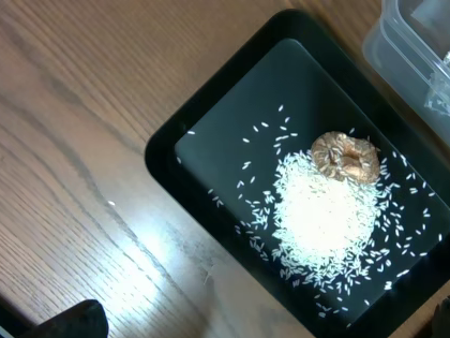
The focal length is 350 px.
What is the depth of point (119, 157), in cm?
32.6
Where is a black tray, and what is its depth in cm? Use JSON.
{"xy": [291, 70], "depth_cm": 32.1}
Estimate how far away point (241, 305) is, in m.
0.346
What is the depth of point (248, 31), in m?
0.320
